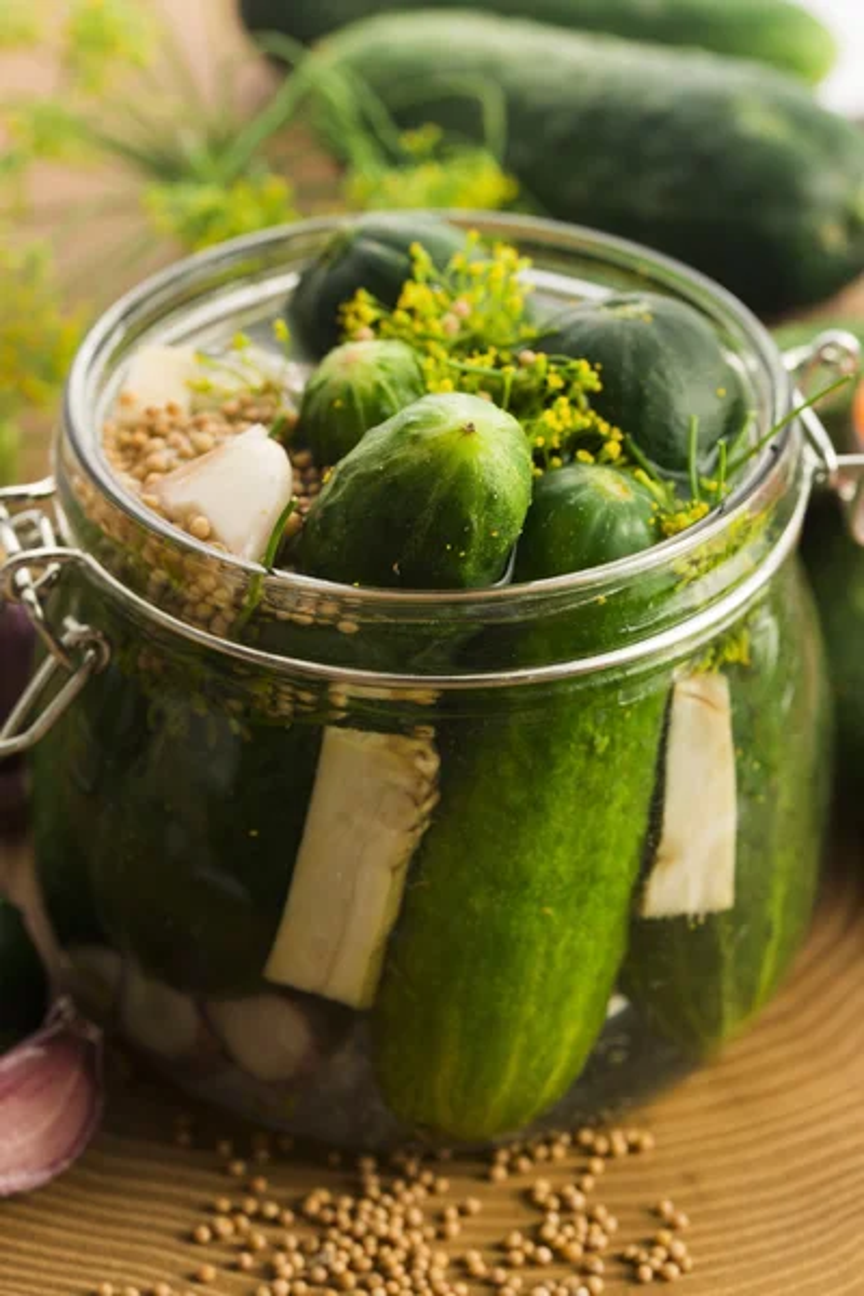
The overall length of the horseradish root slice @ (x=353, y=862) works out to 1.4 inches.
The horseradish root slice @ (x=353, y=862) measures 0.6 inches across.
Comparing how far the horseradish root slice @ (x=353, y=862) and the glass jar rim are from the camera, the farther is the glass jar rim.
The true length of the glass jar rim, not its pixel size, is 4.3 inches.
